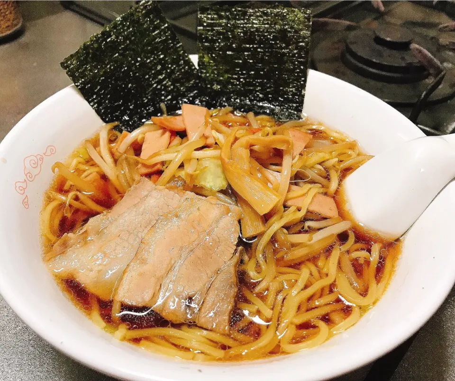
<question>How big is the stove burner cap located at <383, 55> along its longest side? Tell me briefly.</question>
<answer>About 67 mm, I think.</answer>
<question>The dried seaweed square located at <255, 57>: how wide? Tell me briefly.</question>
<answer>Close to 83 mm.</answer>
